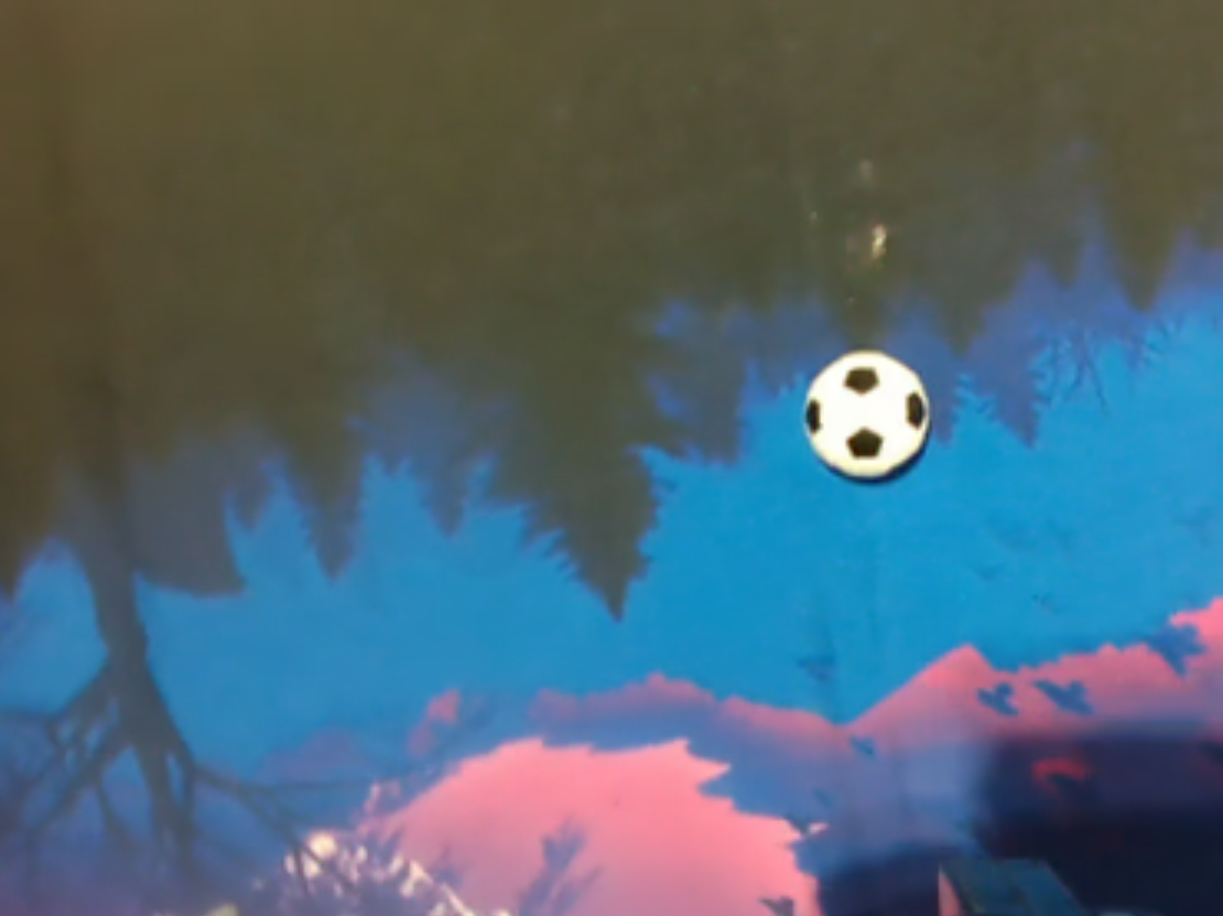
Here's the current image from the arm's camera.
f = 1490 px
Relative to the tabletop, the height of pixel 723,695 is 0.0 inches.
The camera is 17.7 inches above the tabletop.
